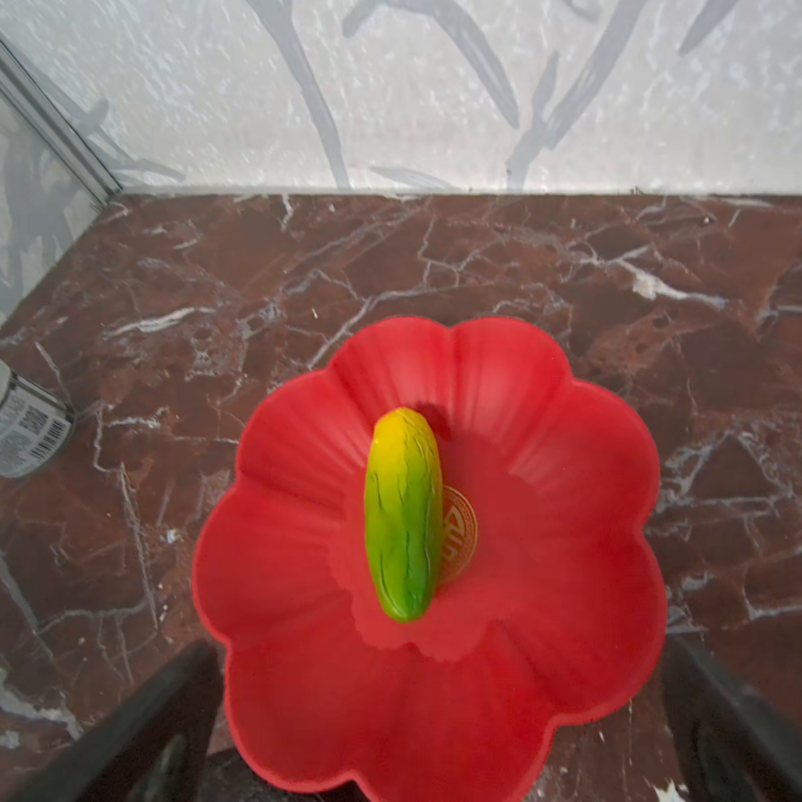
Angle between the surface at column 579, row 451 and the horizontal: 45 degrees
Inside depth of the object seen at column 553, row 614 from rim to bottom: 5 cm
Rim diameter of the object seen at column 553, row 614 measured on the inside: 23 cm
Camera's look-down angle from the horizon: 54 degrees
